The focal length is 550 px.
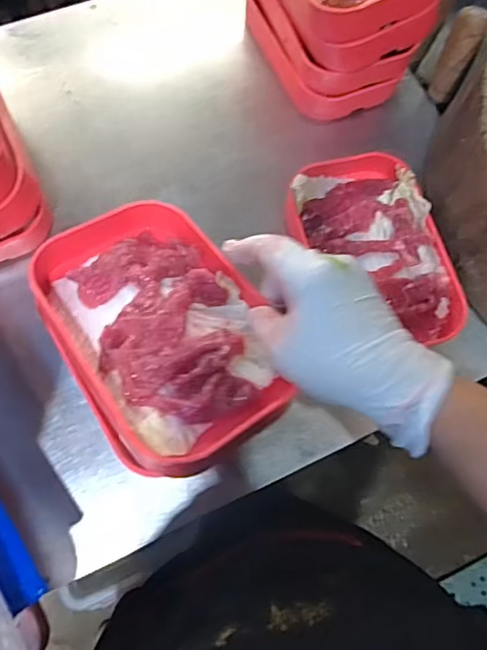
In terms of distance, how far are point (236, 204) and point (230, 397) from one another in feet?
0.792

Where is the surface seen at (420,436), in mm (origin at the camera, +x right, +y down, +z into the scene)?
(93, 58, 301)

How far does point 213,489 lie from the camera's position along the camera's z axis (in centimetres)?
46.8

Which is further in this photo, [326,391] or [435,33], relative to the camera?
[435,33]

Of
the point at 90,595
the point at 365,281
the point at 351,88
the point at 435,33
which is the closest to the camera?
the point at 365,281

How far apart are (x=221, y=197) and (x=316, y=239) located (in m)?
0.103

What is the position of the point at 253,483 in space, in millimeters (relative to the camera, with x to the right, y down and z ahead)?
(8, 130, 472)

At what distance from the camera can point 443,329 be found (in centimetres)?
50.8

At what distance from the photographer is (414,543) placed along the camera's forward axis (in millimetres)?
1234

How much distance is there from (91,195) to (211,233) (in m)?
0.126

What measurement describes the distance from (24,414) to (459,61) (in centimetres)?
55.6

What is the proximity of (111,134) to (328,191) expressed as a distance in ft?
0.753

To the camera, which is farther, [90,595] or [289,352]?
[90,595]

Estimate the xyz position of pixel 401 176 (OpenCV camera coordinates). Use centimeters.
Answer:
(14.9, -14.2, 51.9)

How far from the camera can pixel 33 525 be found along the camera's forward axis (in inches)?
19.95

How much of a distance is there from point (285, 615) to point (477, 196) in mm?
356

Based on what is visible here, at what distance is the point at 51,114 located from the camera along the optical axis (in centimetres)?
54.2

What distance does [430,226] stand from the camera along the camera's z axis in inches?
19.90

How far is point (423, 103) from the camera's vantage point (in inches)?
23.27

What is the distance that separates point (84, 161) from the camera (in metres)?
0.535

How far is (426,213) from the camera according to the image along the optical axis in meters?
0.507

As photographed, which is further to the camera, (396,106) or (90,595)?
(90,595)

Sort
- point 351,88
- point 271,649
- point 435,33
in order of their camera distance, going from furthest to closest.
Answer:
point 435,33 > point 351,88 > point 271,649
